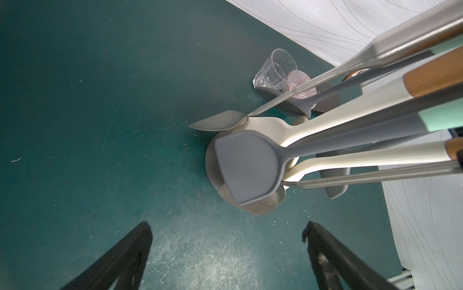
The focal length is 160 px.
Need the vertical delta between the gripper's pointing axis and the brown wooden handle seen at (417,79) in gripper coordinates. In millimeters, please. Leave out the unit. Positive means up.

76

Need the vertical delta between the gripper's pointing axis and the spatula seen at (394,46) in gripper coordinates. In millimeters, please. Leave out the unit. Positive means up.

91

How far is the spatula seen at (394,46) laterally from where the fingertips are? In millimeters, please. Leave out the unit. Use signs: + is left.

-105

How far to the left or right of where the gripper is pointing is the brown wooden handle seen at (417,79)? In millimeters, please. Leave out the unit. Use signs: + is left.

-104

Along the gripper's pointing direction, would the brown wooden handle seen at (417,79) lie beyond a 20 millimeters advance?

Yes.

fingertips to the spatula seen at (394,46), forward component along the gripper's axis only? In millimeters, please. Leave out the unit.

54

